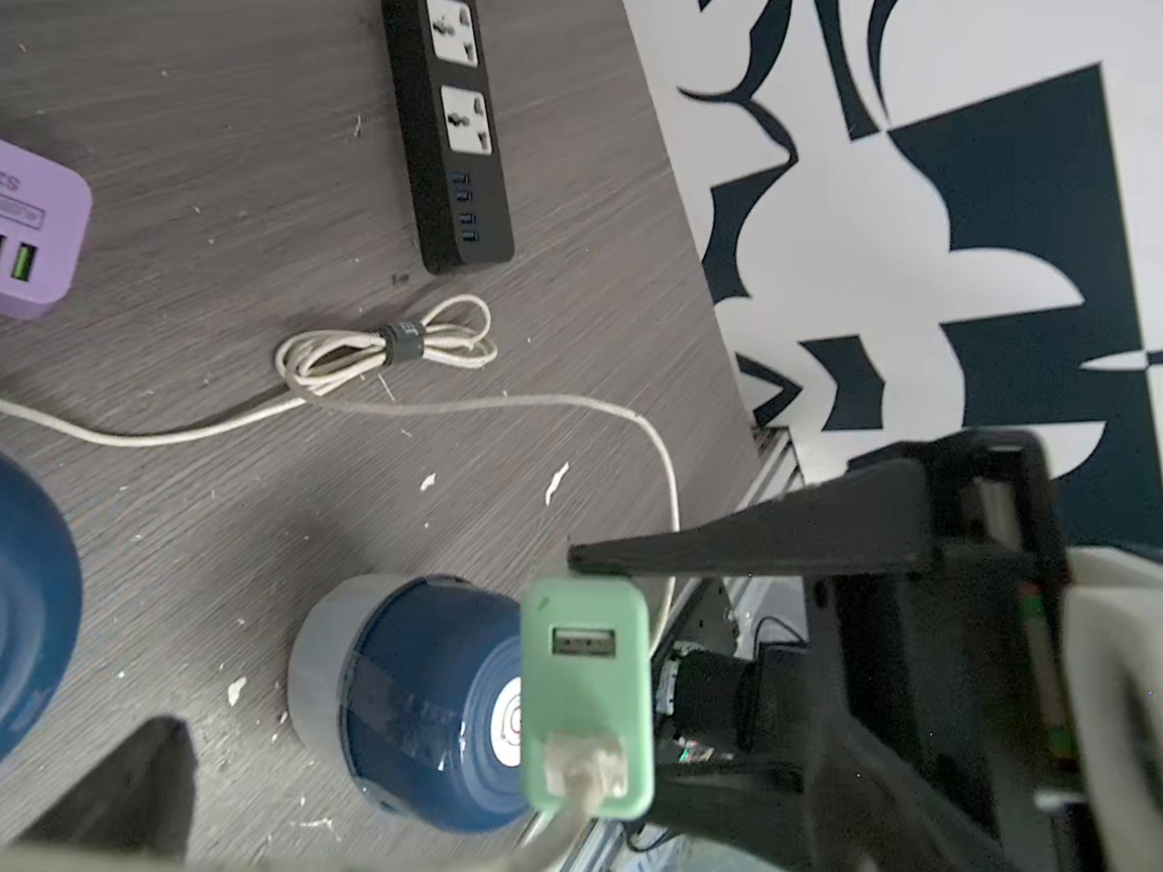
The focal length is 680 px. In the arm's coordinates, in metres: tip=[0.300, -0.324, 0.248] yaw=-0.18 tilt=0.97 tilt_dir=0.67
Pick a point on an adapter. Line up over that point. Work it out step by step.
Adapter: pixel (585, 695)
Spot straight below the gripper: (60, 609)
Gap right in the picture ≈ 0.035 m
Gap up in the picture ≈ 0.001 m
Picture right, in the arm's axes = (cos(yaw), sin(yaw)) = (cos(-0.18), sin(-0.18)) = (0.984, -0.179)
Picture up, in the arm's axes = (-sin(yaw), cos(yaw)) = (0.179, 0.984)
Move = gap right * picture right + gap up * picture up = 0.035 * (0.984, -0.179) + 0.001 * (0.179, 0.984) = (0.035, -0.005) m
New position = tip + move = (0.300, -0.324) + (0.035, -0.005) = (0.335, -0.329) m
Distance to move = sqrt(0.035^2 + (-0.005)^2) = 0.035 m
Lined up before the move (within 0.02 m)? 0.035 >= 0.02, so no
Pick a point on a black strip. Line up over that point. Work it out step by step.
Black strip: pixel (447, 117)
Spot straight below the gripper: (60, 609)
Gap right in the picture ≈ 0.157 m
Gap up in the picture ≈ 0.241 m
Picture right, in the arm's axes = (cos(yaw), sin(yaw)) = (cos(-0.18), sin(-0.18)) = (0.984, -0.179)
Picture up, in the arm's axes = (-sin(yaw), cos(yaw)) = (0.179, 0.984)
Move = gap right * picture right + gap up * picture up = 0.157 * (0.984, -0.179) + 0.241 * (0.179, 0.984) = (0.198, 0.209) m
New position = tip + move = (0.300, -0.324) + (0.198, 0.209) = (0.498, -0.115) m
Distance to move = sqrt(0.198^2 + 0.209^2) = 0.288 m
Lined up before the move (within 0.02 m)? 0.288 >= 0.02, so no
